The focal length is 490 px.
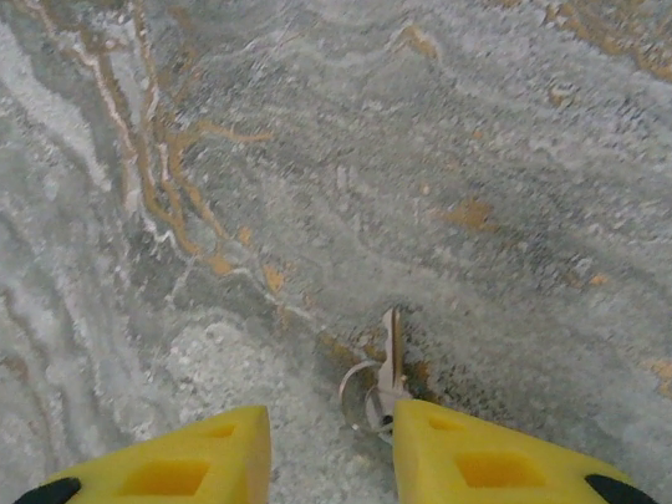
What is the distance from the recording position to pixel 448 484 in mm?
63

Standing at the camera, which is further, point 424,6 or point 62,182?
point 62,182

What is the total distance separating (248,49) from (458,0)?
0.050 m

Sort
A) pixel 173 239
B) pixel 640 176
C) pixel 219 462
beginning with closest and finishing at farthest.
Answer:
pixel 219 462, pixel 640 176, pixel 173 239

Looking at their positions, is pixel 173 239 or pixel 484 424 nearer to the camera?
pixel 484 424

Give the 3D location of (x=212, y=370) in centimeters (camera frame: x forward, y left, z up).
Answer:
(12.5, 3.2, -3.0)

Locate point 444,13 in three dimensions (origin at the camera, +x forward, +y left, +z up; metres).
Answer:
(0.102, -0.023, 0.051)

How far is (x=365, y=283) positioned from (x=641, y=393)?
5.9cm

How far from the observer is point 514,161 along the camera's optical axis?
0.100 metres

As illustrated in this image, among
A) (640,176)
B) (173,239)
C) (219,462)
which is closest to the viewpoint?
(219,462)

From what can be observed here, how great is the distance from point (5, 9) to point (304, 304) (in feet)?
0.419

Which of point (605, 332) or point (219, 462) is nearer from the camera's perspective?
point (219, 462)

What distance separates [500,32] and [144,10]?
0.091m

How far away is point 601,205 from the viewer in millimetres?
95

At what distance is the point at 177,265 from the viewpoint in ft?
0.416

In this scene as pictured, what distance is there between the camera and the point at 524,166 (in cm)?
9.9

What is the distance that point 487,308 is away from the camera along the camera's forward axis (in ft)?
0.338

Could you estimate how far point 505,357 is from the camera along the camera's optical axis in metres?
0.103

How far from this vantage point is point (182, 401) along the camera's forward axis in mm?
129

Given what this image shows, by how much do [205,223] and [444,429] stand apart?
7.6 centimetres

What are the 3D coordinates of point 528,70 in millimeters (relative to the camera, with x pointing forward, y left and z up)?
(98, -39, 37)

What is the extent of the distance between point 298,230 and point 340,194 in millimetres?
13

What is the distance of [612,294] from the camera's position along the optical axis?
0.096m
